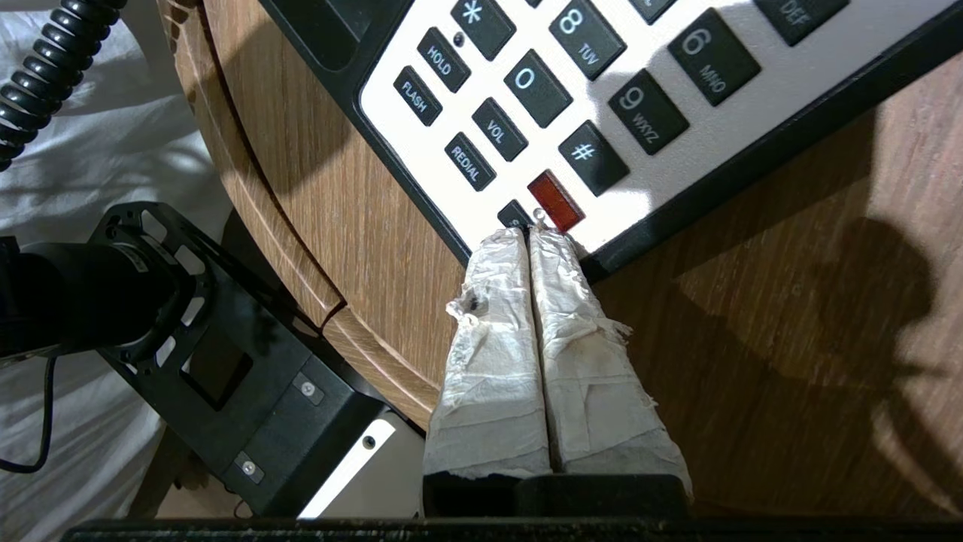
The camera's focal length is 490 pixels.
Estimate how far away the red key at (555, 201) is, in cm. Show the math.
Physical size ≈ 1.5 cm
Endpoints: (537, 177), (573, 225)
Size in the image = √((573 − 537)² + (225 − 177)²) = 60 px
Distance = focal length × physical size ÷ size in the image = 490 × 1.5 ÷ 60 = 12.2 cm
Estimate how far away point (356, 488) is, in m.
0.341
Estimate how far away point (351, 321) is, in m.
0.207
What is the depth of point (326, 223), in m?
0.200
